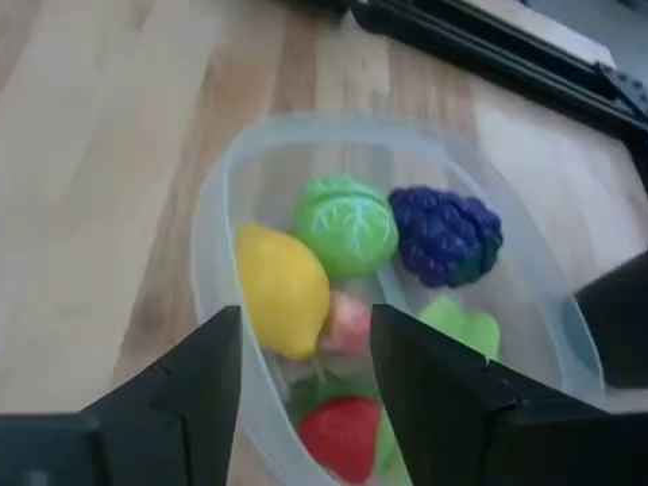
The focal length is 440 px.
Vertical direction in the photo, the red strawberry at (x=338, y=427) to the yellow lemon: up.
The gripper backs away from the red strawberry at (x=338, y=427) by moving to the left.
